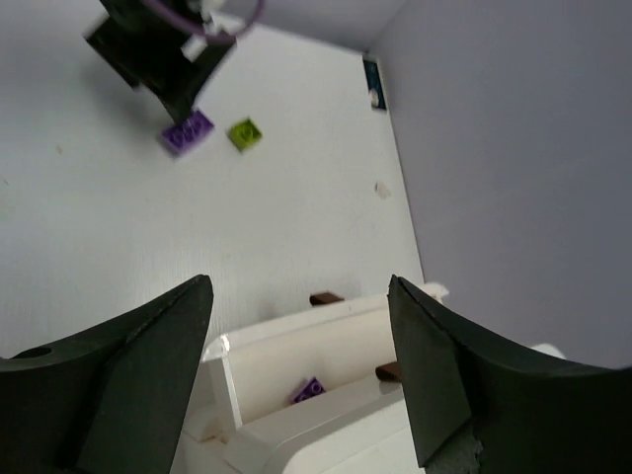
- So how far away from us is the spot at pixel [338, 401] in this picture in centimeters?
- Around 28.5 cm
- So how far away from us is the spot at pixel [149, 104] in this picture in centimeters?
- Around 48.1 cm
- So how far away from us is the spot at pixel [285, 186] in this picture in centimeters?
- Around 54.2 cm
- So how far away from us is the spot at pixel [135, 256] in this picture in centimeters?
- Around 42.3 cm
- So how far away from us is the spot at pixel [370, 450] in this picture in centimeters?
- Around 22.6 cm
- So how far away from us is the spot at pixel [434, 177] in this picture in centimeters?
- Around 59.7 cm
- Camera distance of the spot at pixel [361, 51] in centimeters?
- Around 74.1 cm
